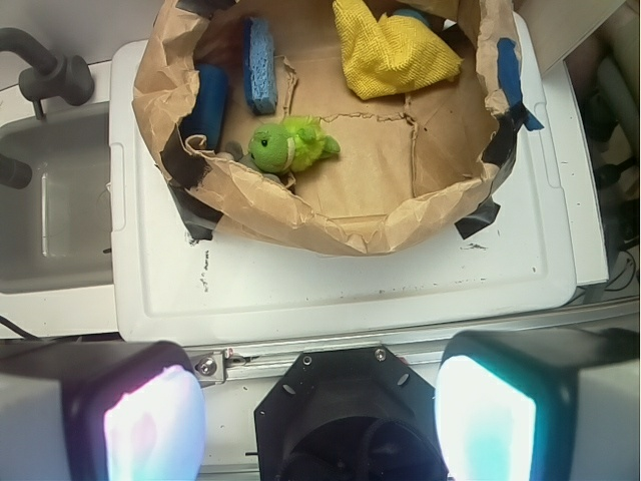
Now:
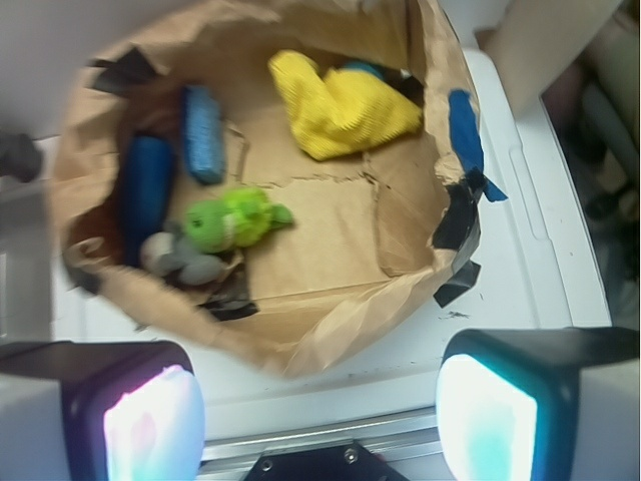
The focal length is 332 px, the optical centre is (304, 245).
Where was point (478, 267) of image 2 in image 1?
[498, 207]
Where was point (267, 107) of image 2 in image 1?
[317, 47]
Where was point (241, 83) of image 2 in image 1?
[295, 21]
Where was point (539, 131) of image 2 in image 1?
[560, 92]
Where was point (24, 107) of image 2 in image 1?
[80, 31]
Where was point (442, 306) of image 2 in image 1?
[463, 238]
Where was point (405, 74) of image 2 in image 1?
[448, 25]
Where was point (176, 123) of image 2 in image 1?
[231, 55]
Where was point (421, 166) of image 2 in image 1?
[454, 113]
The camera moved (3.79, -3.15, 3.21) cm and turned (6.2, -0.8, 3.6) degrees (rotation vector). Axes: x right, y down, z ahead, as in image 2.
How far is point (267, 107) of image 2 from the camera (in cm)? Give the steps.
Same point in image 1: (317, 47)
Lens distortion: small
Corrected for the turn = (317, 47) rotated by (-6.2, 0.8, -3.6) degrees = (310, 92)
Disparity in x = 310 − 267 = 43 px
Pixels from centre = 310 − 304 = 6 px
Depth = (focal length × move right − pixels from centre × move ahead) / disparity = (332 × 3.79 − 6 × 3.21) / 43 = (1258.28 − 19.26) / 43 = 1239.02 / 43 = 28.8 cm
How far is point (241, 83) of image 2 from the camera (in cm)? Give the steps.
Same point in image 1: (295, 21)
Lens distortion: too large to triangulate
Estimated depth ≈ 27.7 cm
